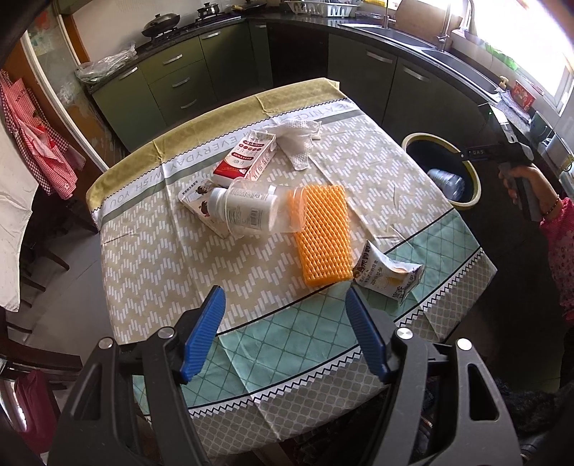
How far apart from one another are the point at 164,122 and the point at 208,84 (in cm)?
47.5

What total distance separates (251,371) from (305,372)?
65mm

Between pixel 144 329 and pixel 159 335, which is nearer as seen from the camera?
pixel 159 335

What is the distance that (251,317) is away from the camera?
256mm

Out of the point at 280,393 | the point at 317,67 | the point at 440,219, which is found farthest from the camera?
the point at 317,67

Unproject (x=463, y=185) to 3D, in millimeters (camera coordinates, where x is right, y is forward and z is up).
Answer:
(464, 424, 128)

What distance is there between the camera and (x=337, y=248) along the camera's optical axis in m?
0.256

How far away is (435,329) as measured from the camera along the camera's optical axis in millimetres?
224

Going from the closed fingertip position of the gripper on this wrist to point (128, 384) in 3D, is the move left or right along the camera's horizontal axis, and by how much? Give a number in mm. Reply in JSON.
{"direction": "left", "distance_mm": 65}

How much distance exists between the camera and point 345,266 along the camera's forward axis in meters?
0.244

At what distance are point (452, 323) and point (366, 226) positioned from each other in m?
0.195

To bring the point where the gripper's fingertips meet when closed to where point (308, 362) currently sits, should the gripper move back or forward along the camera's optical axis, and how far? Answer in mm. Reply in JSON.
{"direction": "forward", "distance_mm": 97}

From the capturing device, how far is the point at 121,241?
0.317 metres

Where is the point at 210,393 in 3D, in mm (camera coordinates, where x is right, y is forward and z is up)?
(-93, 213, -199)

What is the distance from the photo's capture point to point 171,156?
1.298 ft

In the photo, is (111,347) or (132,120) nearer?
(111,347)

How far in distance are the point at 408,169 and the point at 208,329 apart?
39.2cm

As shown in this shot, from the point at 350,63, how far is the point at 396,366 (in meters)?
1.144

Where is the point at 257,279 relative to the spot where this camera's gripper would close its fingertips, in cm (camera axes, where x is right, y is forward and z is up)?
(-3.5, 14.6, -2.2)

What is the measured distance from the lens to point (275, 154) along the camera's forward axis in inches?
14.57

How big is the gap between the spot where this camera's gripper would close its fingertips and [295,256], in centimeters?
15.7

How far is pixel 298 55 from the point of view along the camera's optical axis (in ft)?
3.289

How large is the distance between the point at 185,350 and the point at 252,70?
2.052 metres

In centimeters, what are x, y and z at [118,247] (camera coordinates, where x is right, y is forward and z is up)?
(-29.6, 31.2, -2.2)

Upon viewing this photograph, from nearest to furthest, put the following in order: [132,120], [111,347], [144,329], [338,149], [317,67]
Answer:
[111,347]
[144,329]
[338,149]
[317,67]
[132,120]

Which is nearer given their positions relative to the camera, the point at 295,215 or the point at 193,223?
the point at 295,215

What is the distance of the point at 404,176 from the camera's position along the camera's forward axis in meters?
0.335
